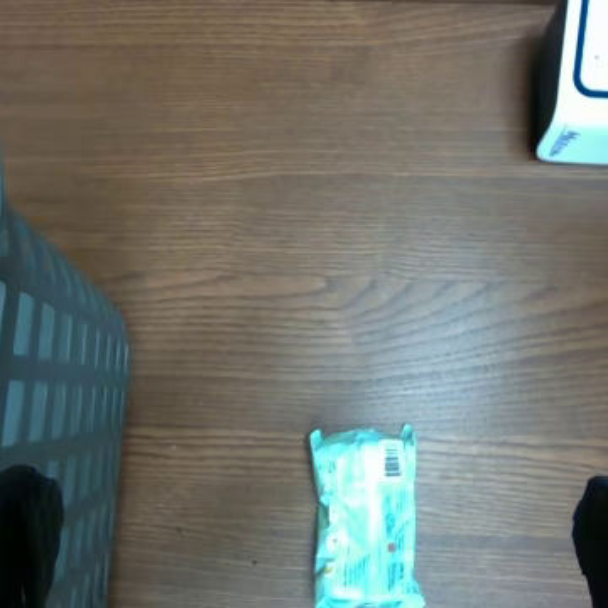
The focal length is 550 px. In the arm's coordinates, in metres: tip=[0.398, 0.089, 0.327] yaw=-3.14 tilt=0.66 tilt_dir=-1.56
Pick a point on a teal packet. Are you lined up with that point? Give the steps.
Teal packet: pixel (365, 524)
Going straight down, the gripper lands at: (314, 437)
Error right in the picture ≈ 0.036 m
Error up in the picture ≈ -0.058 m
Picture right, in the arm's axes = (cos(yaw), sin(yaw)) = (cos(-3.14), sin(-3.14)) = (-1.000, -0.002)
Picture up, in the arm's axes = (-sin(yaw), cos(yaw)) = (0.002, -1.000)
Move = error right × picture right + error up × picture up = 0.036 × (-1.000, -0.002) + (-0.058) × (0.002, -1.000) = (-0.036, 0.058) m
Goal = tip + move = (0.398, 0.089) + (-0.036, 0.058) = (0.362, 0.147) m
Distance to move = √((-0.036)² + 0.058²) = 0.068 m
Lined up (within 0.02 m)? 0.068 ≥ 0.02, so no
